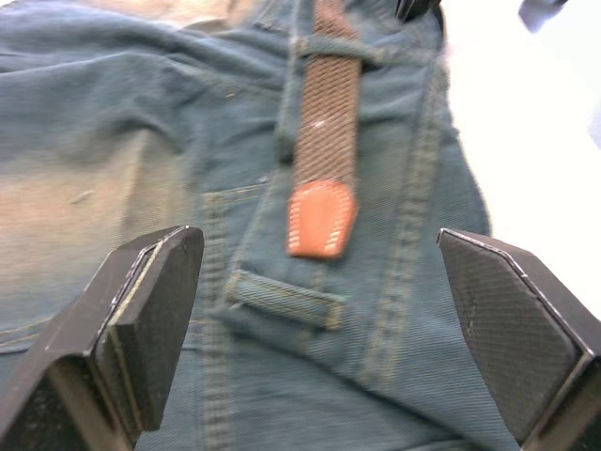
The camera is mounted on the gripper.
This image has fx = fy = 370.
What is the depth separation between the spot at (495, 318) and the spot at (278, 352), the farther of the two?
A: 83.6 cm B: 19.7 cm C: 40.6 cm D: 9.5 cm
D: 9.5 cm
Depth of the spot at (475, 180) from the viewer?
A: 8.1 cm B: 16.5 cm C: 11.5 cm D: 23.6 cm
D: 23.6 cm
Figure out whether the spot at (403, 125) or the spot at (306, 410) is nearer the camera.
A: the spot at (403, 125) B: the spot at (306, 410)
B: the spot at (306, 410)
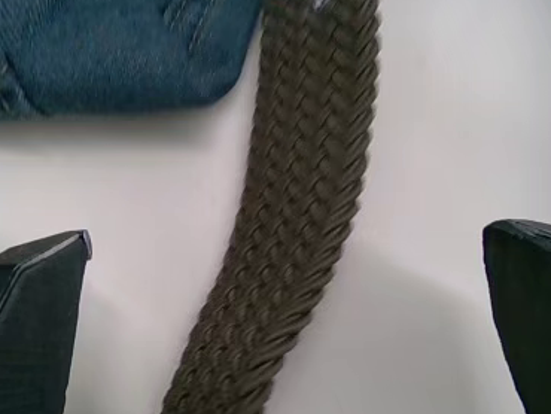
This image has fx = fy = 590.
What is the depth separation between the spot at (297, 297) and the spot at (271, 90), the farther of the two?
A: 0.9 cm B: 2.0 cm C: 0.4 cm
B: 2.0 cm
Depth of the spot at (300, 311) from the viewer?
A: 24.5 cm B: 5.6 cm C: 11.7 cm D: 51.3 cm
C: 11.7 cm
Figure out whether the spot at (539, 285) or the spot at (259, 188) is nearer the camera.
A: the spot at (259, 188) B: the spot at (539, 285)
B: the spot at (539, 285)
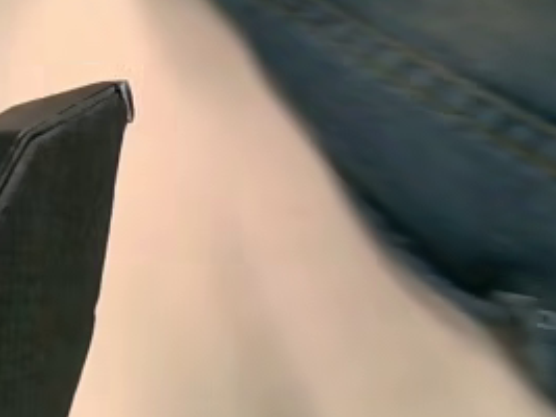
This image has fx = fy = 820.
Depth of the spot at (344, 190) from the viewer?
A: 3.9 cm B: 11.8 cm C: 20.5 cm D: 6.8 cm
C: 20.5 cm
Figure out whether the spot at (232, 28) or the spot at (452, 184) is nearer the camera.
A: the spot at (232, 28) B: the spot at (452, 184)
B: the spot at (452, 184)
